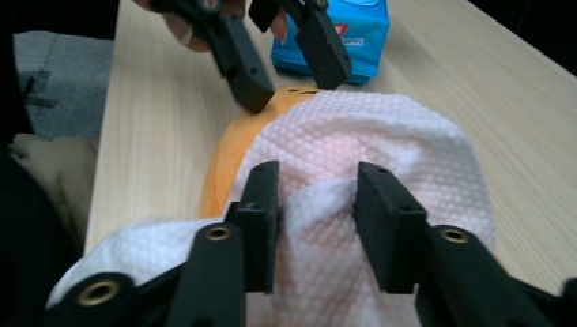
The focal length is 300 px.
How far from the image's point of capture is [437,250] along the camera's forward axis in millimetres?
62

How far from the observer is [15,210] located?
23.0 cm

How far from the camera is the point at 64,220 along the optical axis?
26.5 centimetres

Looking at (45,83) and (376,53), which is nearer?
(376,53)

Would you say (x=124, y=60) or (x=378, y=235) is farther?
(x=124, y=60)

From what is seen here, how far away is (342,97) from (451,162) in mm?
46

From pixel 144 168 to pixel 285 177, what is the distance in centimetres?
15.2

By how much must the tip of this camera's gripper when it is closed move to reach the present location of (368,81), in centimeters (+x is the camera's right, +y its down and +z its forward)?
(7.4, -9.5, 19.2)

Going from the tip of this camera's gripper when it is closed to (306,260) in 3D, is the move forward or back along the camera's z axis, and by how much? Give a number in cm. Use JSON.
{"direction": "back", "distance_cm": 2.9}

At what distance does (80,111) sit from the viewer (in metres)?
1.110

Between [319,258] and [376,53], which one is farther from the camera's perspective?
[376,53]

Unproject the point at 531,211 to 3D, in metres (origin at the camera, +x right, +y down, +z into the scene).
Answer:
(0.203, 0.039, 0.243)

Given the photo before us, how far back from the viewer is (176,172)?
214 mm

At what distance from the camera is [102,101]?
3.799 feet

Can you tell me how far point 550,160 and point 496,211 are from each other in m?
0.115

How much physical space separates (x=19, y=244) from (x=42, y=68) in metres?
1.369

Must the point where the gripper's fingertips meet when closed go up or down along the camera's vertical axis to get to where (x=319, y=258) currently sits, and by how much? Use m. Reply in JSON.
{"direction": "down", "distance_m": 0.018}

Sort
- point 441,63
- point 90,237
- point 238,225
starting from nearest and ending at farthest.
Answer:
point 238,225, point 90,237, point 441,63

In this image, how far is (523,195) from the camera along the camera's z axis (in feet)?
0.834

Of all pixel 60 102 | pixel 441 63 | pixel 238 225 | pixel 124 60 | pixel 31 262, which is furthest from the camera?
pixel 60 102

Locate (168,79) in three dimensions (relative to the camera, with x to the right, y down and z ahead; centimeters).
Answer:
(-11.3, -8.0, 27.8)

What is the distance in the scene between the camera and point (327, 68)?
6.12 inches

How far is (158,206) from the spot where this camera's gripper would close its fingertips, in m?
0.127

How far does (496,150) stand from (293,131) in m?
0.271

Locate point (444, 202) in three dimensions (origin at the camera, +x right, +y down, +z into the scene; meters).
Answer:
(0.054, 0.013, 0.100)

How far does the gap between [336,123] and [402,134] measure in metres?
0.021

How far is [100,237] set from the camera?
17.6 cm
